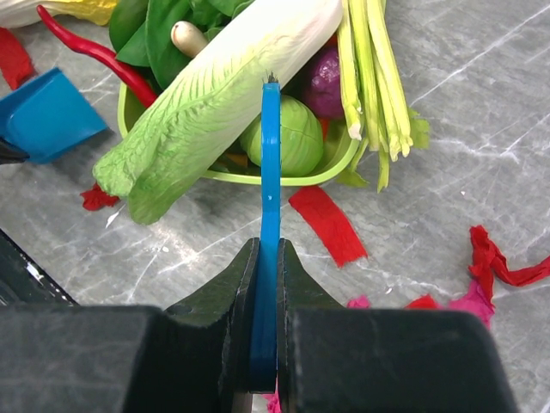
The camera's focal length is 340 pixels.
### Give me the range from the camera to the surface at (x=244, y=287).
Approx. 3.5 inches.

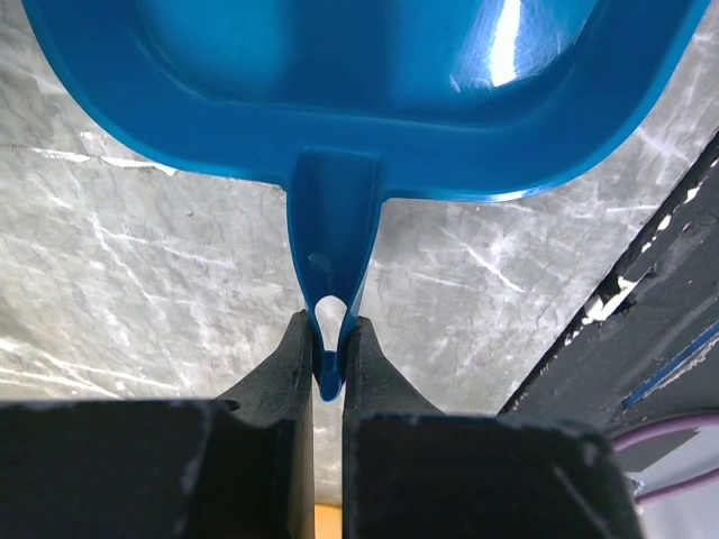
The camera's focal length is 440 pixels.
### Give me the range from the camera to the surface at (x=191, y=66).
Approx. 4.1 inches.

